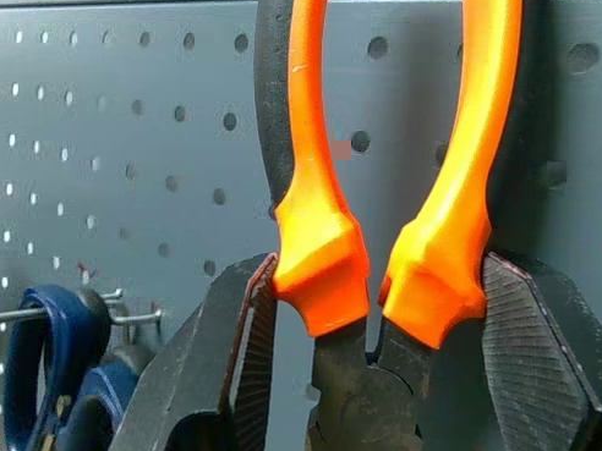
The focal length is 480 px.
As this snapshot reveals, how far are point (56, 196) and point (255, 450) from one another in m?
0.21

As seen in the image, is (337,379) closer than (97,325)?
Yes

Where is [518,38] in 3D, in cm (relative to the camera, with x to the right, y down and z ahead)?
(3.9, -3.4, 8.5)

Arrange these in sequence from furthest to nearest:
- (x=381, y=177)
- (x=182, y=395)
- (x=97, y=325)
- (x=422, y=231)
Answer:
(x=97, y=325) > (x=381, y=177) > (x=422, y=231) > (x=182, y=395)

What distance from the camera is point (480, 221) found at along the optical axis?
0.283 ft

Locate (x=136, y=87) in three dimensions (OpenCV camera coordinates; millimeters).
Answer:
(-67, -56, 201)

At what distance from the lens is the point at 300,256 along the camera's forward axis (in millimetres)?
86

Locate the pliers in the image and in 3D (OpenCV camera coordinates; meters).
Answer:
(327, 270), at (0.005, 0.008, 0.086)

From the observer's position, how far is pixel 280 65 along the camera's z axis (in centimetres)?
8.9

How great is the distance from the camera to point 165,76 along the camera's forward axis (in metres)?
0.19

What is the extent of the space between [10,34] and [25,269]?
0.407 ft

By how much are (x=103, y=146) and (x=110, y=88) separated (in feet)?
0.08

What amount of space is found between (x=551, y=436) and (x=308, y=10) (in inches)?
3.11

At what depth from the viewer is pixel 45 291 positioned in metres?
0.19

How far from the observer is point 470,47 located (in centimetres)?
8.7

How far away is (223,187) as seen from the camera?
0.571 ft

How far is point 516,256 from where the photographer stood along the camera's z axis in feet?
0.28

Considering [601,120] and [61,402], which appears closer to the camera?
[601,120]
